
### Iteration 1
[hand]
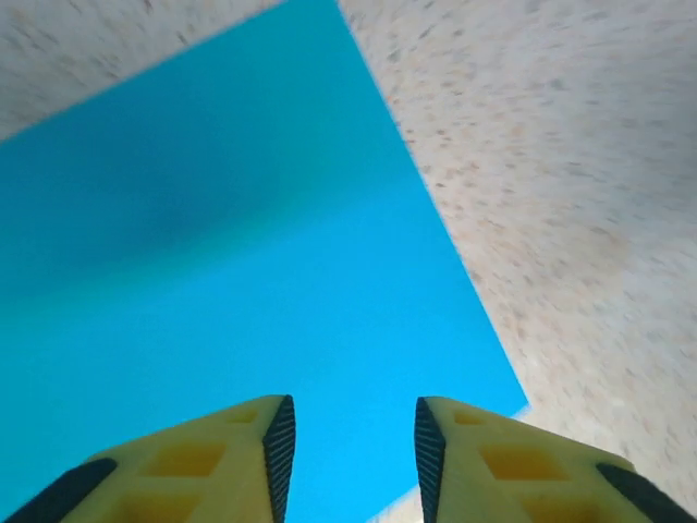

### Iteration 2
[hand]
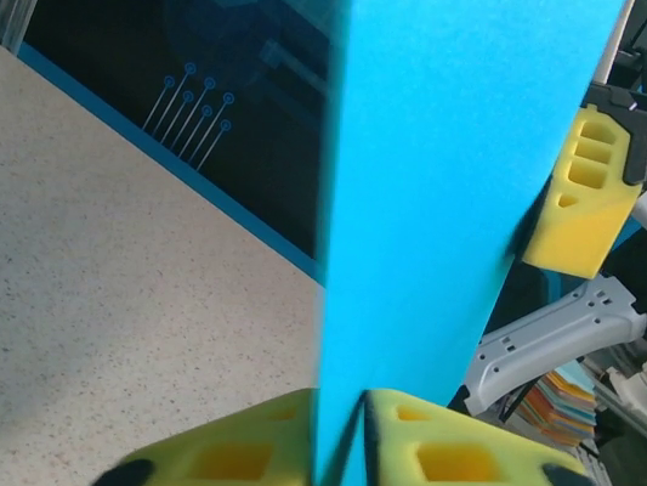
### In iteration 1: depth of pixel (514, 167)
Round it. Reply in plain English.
Estimated at 18 centimetres.

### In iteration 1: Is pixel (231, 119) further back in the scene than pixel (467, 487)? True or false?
True

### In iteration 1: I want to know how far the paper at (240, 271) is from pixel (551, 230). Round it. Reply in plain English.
13 centimetres or so.

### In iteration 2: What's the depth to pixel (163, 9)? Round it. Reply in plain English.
72 centimetres or so.

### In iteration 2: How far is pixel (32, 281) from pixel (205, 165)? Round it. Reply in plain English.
That's roughly 40 centimetres.

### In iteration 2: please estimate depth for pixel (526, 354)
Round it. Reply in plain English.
44 centimetres, roughly.

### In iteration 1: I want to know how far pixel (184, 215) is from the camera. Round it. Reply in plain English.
The depth is 15 centimetres.

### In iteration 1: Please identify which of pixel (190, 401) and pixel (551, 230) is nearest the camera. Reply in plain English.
The closer one is pixel (190, 401).

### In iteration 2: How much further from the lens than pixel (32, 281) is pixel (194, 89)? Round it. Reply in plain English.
By about 31 centimetres.

